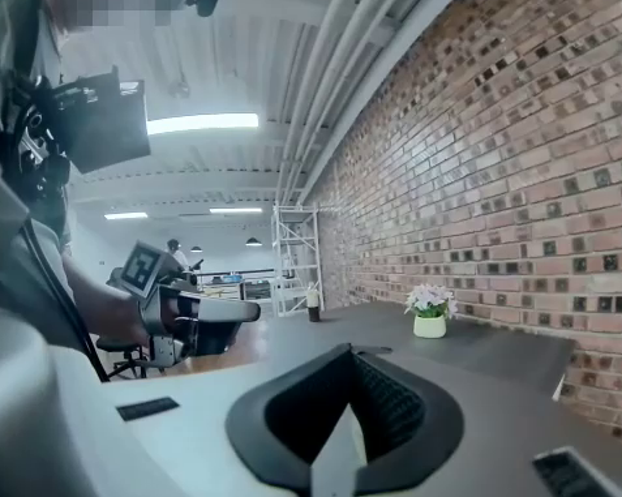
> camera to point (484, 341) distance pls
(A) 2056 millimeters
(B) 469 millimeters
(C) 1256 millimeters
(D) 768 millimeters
B
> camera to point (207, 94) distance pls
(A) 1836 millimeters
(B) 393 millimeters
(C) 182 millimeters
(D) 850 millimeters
A
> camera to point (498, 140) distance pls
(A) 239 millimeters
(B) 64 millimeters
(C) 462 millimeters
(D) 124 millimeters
C
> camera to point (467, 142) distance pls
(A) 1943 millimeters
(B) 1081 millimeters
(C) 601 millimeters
C
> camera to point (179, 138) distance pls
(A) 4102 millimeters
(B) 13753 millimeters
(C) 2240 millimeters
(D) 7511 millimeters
C
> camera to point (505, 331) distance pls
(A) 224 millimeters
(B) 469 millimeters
B
